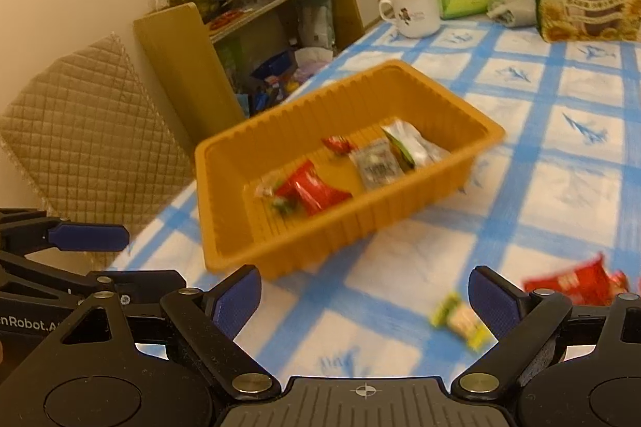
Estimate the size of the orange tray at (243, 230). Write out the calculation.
Actual span ~ 27.0 cm
Edges: (201, 228), (469, 104)
Span in the image = sqrt((469 - 201)**2 + (228 - 104)**2) = 295 px
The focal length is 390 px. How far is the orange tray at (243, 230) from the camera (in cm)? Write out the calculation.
Depth = focal length * actual span / span in the image = 390 * 27.0 / 295 = 35.7 cm
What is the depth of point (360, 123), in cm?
47.2
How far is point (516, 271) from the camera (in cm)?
28.5
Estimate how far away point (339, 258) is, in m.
0.341
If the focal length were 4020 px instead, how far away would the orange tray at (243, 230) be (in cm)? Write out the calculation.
Depth = focal length * actual span / span in the image = 4020 * 27.0 / 295 = 367.9 cm
